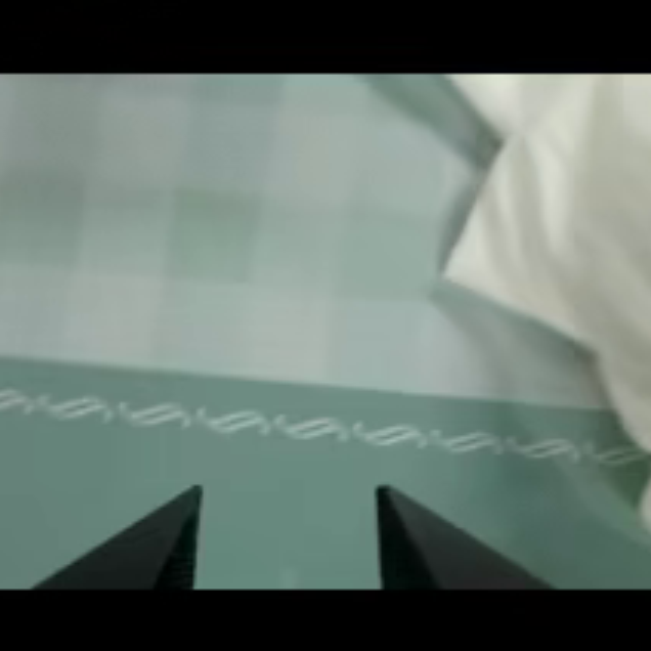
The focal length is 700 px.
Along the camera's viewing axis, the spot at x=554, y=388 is three hundred thirty-four millimetres out.
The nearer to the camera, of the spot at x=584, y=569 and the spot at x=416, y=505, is the spot at x=416, y=505.
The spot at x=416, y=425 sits three hundred twenty-five millimetres from the camera.
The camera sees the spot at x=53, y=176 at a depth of three hundred twenty-two millimetres.
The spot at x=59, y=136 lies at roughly three hundred twenty-four millimetres from the camera.
